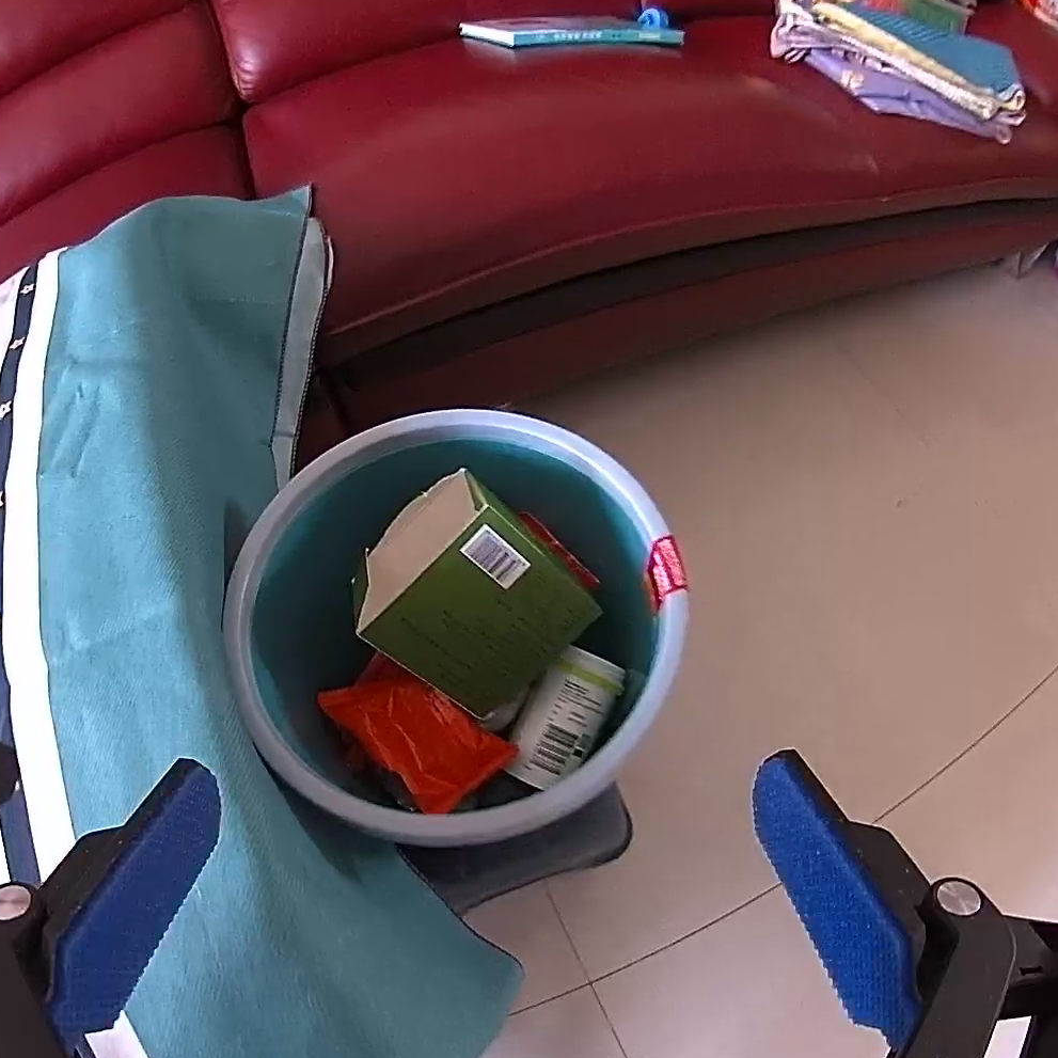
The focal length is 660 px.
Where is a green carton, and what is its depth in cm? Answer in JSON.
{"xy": [485, 618], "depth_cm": 34.1}
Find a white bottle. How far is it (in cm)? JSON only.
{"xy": [565, 713], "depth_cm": 38.6}
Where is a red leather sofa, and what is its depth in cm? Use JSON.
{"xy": [603, 158], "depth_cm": 55.6}
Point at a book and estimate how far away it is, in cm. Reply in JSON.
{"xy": [571, 31], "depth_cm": 66.3}
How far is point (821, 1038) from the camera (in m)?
0.515
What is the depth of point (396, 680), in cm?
39.4
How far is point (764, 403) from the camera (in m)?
0.885
